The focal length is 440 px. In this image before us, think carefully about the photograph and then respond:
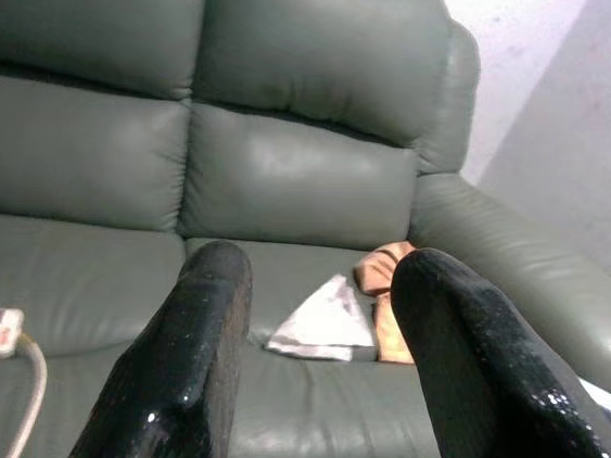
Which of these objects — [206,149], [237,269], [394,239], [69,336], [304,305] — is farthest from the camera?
[394,239]

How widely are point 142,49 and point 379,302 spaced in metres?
0.632

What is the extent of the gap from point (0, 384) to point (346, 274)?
576 millimetres

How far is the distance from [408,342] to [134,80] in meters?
0.854

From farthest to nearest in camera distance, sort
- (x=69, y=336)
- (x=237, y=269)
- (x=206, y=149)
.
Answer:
(x=206, y=149)
(x=69, y=336)
(x=237, y=269)

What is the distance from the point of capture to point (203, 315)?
0.066 meters

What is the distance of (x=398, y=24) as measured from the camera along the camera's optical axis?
0.887 meters

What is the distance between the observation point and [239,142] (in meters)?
0.865

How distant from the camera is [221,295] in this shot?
7.2 cm

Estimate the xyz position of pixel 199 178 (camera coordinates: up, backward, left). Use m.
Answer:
(0.099, -0.856, 0.207)

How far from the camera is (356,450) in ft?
1.749

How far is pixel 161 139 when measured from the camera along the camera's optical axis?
2.750ft

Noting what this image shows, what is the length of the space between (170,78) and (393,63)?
441 millimetres

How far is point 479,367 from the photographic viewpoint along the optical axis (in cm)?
6.4

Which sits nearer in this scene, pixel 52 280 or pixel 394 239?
pixel 52 280

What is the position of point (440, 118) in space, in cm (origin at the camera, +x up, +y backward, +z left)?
(26.4, -105.9, -32.2)

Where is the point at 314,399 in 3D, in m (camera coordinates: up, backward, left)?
(-0.221, -0.569, -0.012)

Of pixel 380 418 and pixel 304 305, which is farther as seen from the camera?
pixel 304 305

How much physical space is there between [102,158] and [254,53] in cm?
34.6

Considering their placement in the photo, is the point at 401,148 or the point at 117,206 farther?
the point at 401,148

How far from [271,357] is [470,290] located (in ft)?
1.887

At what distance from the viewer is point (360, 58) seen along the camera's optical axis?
2.844 ft

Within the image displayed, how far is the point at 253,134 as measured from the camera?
34.46 inches
